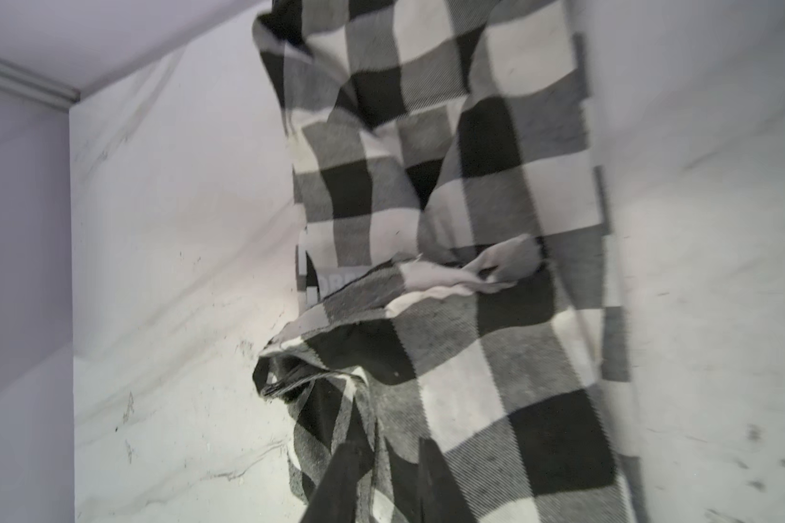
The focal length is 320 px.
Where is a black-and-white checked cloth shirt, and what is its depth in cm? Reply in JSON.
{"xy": [456, 336], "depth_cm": 15.3}
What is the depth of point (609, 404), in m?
0.179
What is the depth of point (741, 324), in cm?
15.4
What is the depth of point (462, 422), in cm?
15.5
